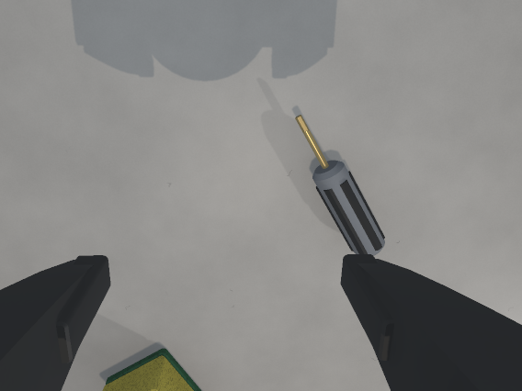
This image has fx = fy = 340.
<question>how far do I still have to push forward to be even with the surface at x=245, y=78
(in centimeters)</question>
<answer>Along where the gripper points, the separation between its tips and the surface at x=245, y=78 is 13.4 centimeters.</answer>
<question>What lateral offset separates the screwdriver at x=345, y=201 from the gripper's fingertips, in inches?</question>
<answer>Relative to the jaws, the side-to-side position of the screwdriver at x=345, y=201 is 2.8 inches right.</answer>
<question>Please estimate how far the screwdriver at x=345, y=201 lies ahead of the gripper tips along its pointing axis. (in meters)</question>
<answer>Along the gripper's pointing direction, the screwdriver at x=345, y=201 lies ahead of the fingertips by 0.111 meters.</answer>
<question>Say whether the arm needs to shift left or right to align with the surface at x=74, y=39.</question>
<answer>To center on the surface at x=74, y=39, the arm must translate left.</answer>
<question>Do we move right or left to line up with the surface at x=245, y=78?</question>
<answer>To grasp the surface at x=245, y=78, the jaws have to slide right.</answer>
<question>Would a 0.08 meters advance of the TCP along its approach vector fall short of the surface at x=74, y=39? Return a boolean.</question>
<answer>True</answer>
